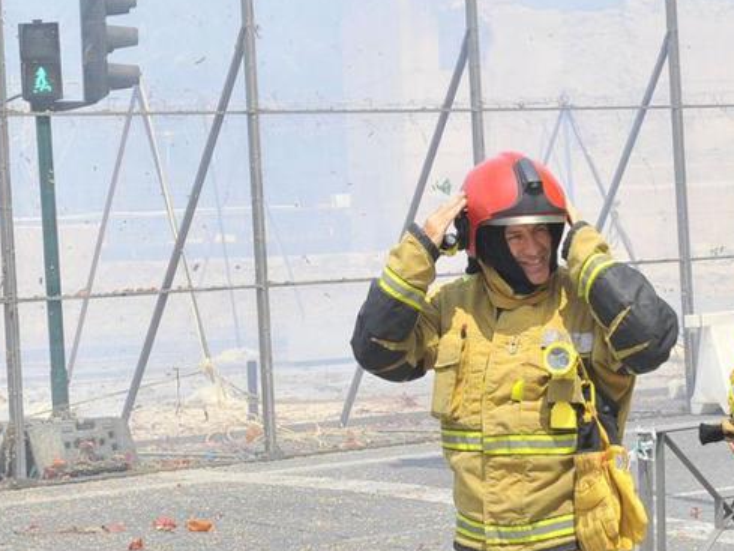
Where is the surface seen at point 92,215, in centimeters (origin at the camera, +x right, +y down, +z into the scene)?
(-357, -78, 2795)

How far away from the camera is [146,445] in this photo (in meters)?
19.4

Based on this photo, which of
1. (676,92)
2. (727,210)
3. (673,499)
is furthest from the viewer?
(727,210)

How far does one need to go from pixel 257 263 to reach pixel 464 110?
273 centimetres

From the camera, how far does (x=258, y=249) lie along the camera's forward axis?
1854cm

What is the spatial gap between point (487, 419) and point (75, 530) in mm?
8616

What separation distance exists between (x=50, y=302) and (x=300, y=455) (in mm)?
2656

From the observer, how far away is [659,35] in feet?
122

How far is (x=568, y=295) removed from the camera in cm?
566

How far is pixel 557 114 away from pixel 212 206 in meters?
6.56

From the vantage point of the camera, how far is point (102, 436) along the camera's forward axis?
17.4 m

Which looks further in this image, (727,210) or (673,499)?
(727,210)

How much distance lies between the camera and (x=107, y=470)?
56.6ft

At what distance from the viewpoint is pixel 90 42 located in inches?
714

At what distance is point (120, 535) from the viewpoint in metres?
13.5

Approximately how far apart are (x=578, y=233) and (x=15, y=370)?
39.7 ft

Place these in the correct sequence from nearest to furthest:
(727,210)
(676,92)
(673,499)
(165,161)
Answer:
(673,499), (676,92), (165,161), (727,210)

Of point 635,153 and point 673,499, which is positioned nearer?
point 673,499

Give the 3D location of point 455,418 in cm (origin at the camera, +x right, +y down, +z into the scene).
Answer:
(23, 37, 563)

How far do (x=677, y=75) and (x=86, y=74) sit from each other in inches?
268

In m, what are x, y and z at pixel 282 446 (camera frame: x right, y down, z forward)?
(-0.75, 1.54, 19.32)

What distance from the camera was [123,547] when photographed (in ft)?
42.7
